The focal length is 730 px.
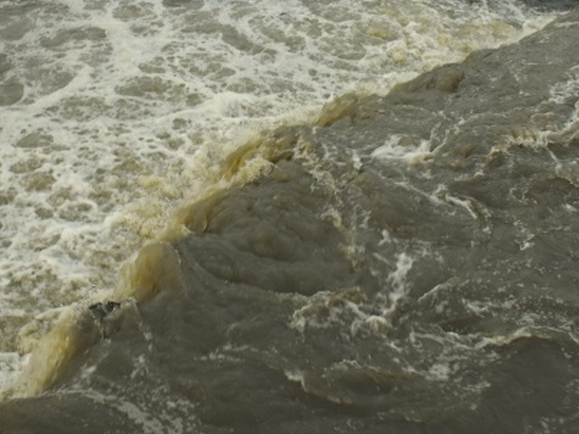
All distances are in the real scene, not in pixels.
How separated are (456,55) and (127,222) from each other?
4.73 meters

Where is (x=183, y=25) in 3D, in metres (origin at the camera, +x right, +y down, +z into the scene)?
(-1.31, -2.38, 9.03)

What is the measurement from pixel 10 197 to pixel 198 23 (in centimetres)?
403

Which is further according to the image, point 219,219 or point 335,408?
point 219,219

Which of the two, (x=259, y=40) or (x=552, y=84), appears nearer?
(x=552, y=84)

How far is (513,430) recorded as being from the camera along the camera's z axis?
11.7 ft

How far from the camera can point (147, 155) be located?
640 cm

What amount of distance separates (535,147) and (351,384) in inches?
120

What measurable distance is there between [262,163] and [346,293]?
1697 mm

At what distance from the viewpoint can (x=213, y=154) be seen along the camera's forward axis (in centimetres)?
643

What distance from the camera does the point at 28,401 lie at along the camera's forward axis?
3.84m

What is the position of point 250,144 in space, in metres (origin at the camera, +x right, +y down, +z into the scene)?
(-0.33, -0.64, 6.36)

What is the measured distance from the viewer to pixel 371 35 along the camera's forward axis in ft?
28.9

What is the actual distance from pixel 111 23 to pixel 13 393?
593 centimetres

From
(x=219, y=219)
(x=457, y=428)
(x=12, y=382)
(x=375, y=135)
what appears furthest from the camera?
(x=375, y=135)

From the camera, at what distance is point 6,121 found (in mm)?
6957

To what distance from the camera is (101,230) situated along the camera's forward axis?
5.48 meters

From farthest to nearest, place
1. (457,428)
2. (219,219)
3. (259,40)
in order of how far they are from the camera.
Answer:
1. (259,40)
2. (219,219)
3. (457,428)

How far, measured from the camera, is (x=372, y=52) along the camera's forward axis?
842cm

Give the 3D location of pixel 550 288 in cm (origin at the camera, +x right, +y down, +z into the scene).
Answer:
(163, 44, 444)

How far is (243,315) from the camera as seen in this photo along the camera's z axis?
171 inches

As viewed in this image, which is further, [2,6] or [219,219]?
[2,6]

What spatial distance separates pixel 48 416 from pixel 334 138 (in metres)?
3.39
